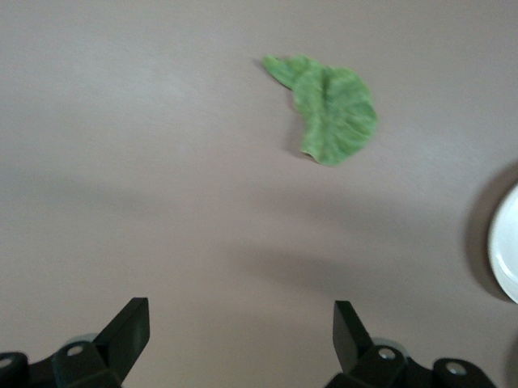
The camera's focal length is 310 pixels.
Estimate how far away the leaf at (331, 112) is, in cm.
34.8
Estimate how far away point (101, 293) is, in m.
0.391
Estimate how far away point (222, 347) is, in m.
0.409
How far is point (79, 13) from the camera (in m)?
0.333
